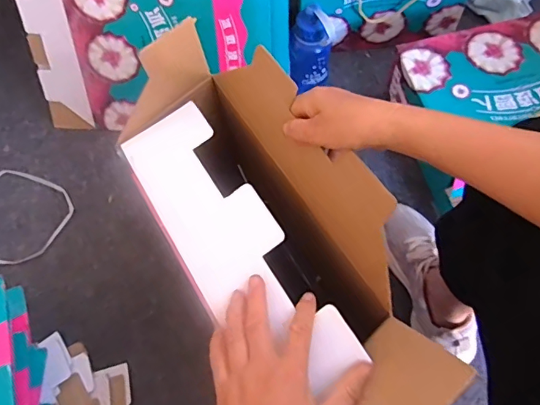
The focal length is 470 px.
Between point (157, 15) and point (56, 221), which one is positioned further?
point (56, 221)

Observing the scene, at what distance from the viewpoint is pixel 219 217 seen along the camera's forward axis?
472 millimetres

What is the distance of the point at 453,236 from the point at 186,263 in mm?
270

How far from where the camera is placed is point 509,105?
0.764 m

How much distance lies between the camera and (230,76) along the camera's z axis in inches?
20.48

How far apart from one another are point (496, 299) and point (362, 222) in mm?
143

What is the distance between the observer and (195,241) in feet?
1.540

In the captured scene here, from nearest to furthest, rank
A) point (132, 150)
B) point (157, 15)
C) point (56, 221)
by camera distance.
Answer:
point (132, 150), point (157, 15), point (56, 221)

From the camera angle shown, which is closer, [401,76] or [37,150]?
[401,76]

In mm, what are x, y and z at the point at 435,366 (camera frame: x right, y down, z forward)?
(122, 118, 367)

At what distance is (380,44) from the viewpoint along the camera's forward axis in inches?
39.08

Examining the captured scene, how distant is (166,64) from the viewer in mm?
461

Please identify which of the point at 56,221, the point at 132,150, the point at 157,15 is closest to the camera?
the point at 132,150

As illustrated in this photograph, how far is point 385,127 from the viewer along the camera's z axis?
36.1 centimetres

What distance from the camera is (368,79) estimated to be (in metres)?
0.960

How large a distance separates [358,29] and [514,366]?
27.79 inches

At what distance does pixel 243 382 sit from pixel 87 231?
57.9 centimetres

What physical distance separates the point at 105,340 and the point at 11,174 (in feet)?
1.277

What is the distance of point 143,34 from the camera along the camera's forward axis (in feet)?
2.641

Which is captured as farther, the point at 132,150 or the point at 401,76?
the point at 401,76

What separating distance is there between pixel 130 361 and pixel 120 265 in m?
0.157

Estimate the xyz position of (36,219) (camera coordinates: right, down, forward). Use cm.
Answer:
(-43.3, 2.5, 88.5)

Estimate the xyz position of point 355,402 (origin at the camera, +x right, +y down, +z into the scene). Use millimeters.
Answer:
(65, 149, 385)
